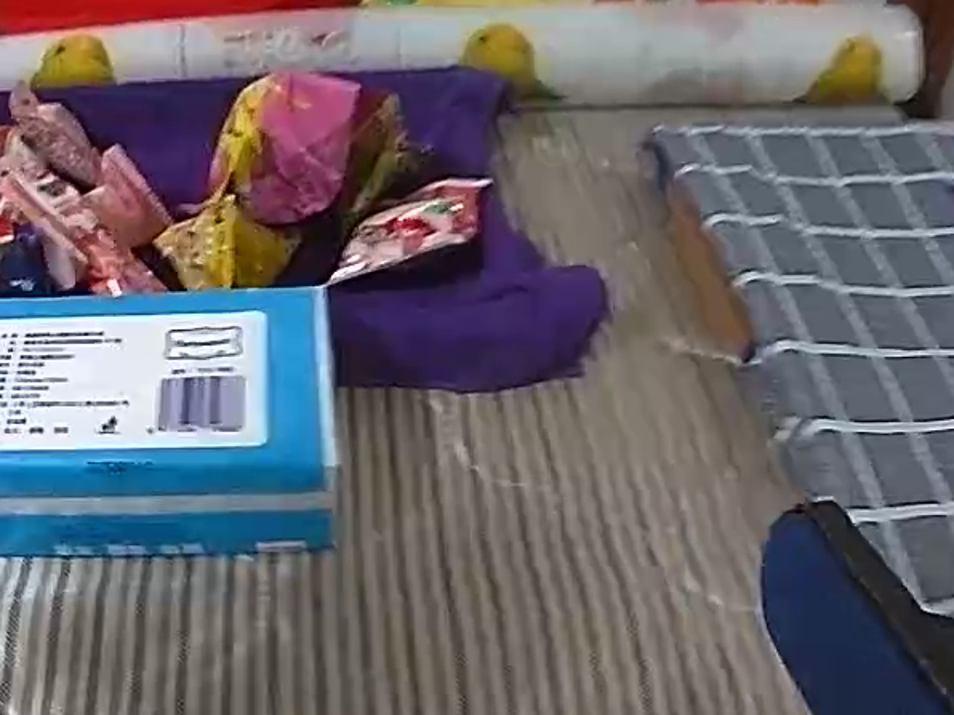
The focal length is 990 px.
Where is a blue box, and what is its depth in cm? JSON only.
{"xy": [69, 421], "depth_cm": 33.3}
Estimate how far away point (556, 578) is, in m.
0.346
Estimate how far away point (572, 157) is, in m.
0.569
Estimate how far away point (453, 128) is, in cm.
53.2
